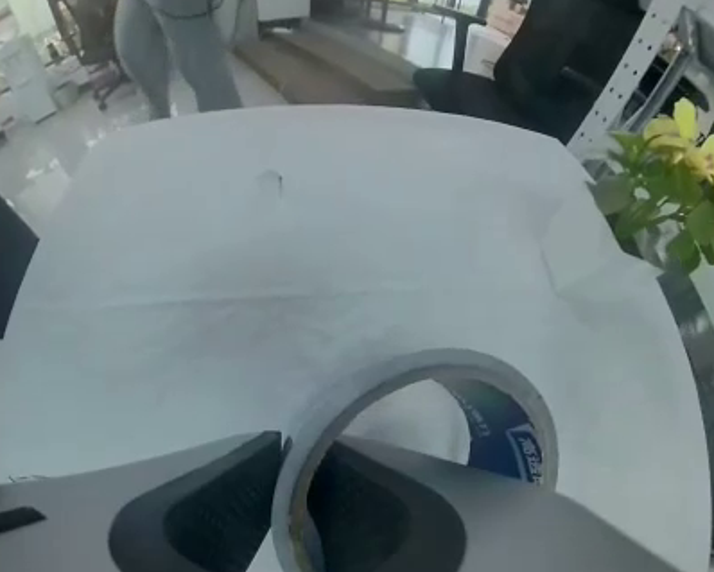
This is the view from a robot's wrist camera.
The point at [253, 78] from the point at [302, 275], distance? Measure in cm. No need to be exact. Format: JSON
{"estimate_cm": 198}
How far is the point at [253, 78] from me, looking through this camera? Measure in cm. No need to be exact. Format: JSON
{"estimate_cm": 146}
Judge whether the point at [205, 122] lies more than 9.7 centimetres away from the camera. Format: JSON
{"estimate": true}
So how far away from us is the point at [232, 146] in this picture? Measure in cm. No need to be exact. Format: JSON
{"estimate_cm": 20}
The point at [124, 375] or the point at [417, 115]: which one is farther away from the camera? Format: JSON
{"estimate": "point at [417, 115]"}
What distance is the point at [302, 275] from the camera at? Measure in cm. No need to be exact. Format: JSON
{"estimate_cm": 16}
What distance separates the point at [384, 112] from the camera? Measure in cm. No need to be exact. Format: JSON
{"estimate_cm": 26}
